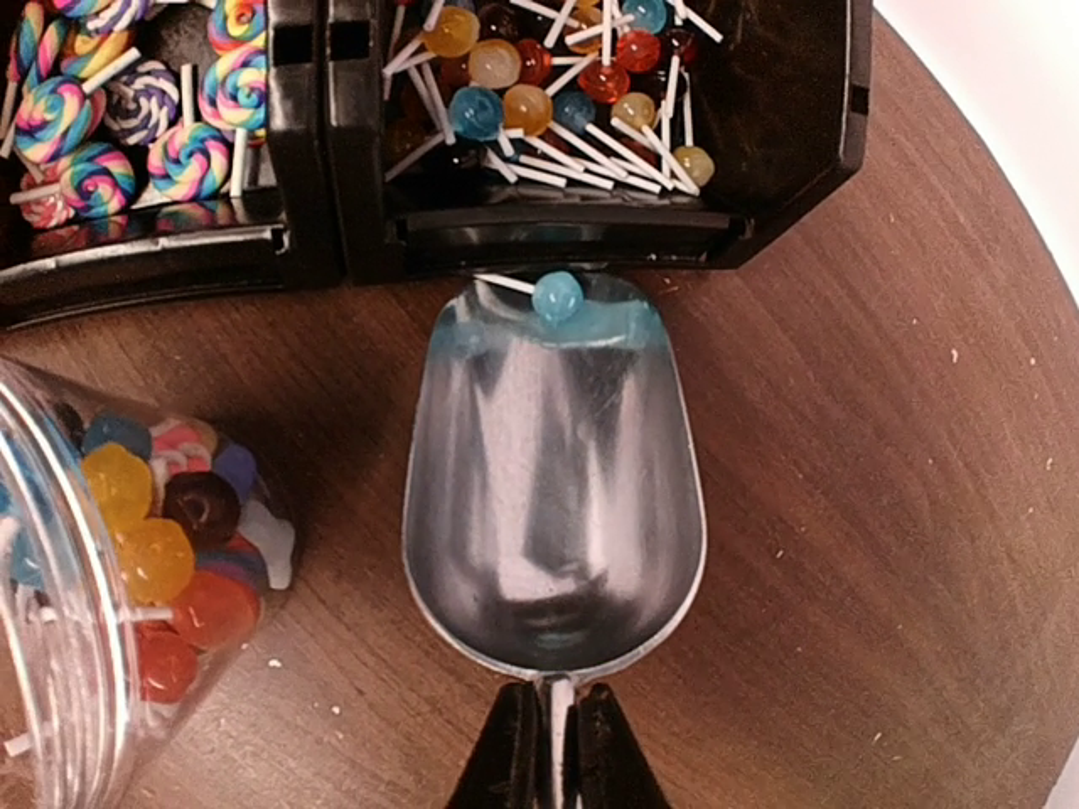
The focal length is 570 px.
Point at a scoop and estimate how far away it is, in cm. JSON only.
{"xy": [557, 504], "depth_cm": 12.4}
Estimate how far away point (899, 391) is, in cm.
20.3
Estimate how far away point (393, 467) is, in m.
0.151
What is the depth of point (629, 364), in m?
0.138
